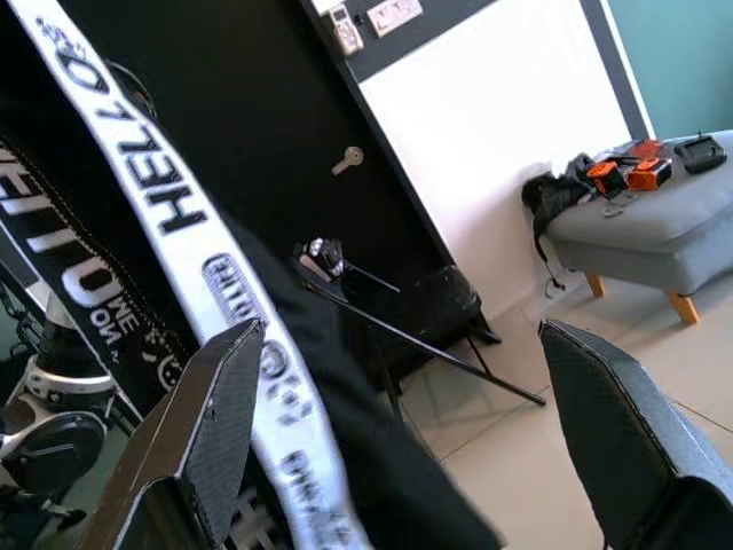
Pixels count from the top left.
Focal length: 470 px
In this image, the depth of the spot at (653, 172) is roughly 1.19 meters.
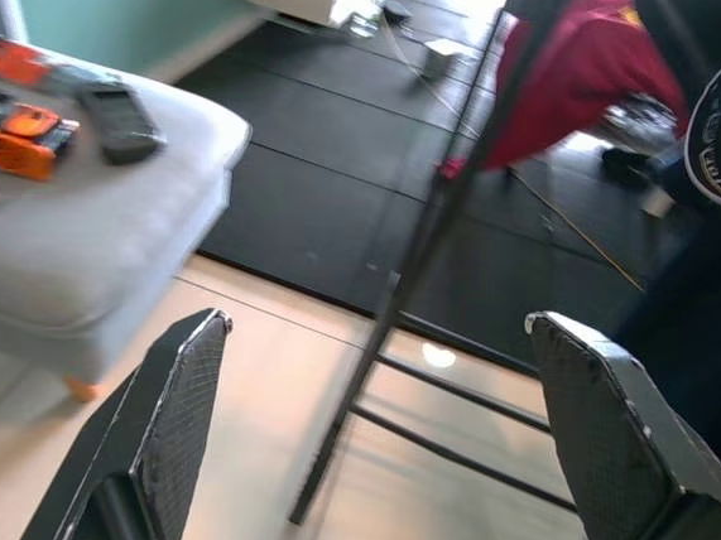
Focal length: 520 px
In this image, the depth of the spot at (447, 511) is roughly 0.81 meters.
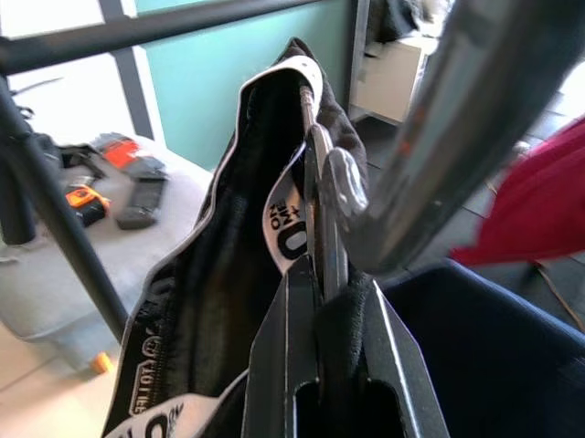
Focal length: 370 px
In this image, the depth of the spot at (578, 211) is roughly 0.85 meters.
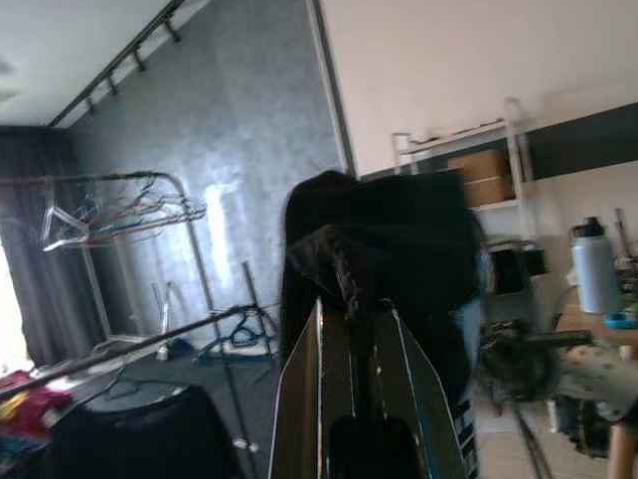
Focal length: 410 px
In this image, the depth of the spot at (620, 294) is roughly 1.05 meters.
